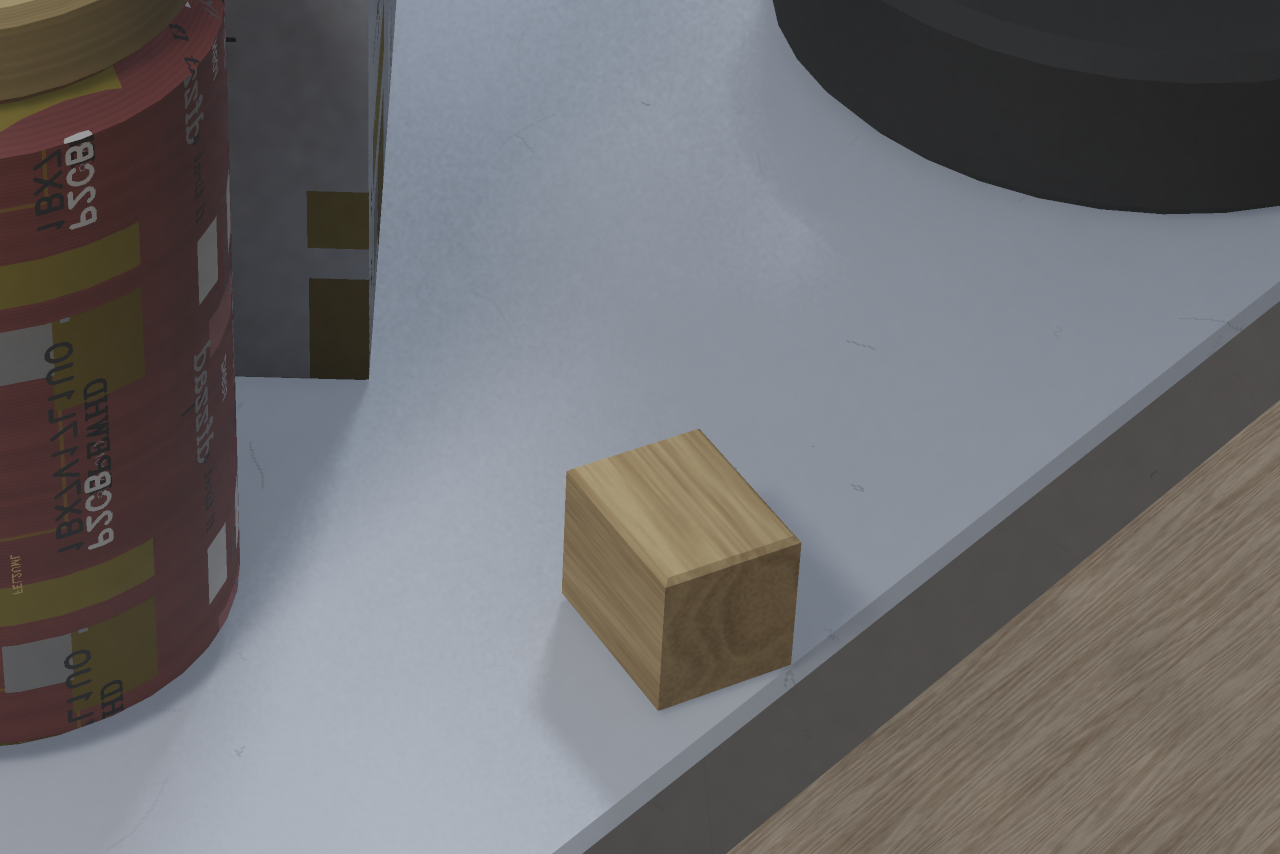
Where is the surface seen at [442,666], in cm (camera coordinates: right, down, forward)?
(-3.1, 3.7, 62.2)

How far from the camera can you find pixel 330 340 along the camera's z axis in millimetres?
672

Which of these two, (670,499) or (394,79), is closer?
(670,499)

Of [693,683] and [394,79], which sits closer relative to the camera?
[693,683]

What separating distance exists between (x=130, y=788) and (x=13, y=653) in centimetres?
2.9

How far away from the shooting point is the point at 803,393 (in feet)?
2.232

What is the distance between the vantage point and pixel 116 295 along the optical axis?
55.6cm

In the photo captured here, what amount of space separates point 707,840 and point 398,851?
0.190 ft

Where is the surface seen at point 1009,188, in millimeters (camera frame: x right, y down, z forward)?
(67, -43, 729)

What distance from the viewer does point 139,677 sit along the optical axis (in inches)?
23.66

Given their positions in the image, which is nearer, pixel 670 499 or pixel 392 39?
pixel 670 499

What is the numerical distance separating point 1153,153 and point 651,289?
0.307 feet

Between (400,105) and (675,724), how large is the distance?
0.573ft

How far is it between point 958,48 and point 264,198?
136 millimetres

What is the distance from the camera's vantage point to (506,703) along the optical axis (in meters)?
0.616

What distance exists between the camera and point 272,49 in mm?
636

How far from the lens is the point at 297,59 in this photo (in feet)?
2.090

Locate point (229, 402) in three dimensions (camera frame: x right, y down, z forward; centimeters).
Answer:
(-6.2, -0.4, 60.0)

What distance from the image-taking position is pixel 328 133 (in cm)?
64.6

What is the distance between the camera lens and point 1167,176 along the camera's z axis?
2.351 feet

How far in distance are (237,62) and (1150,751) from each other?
1384 millimetres
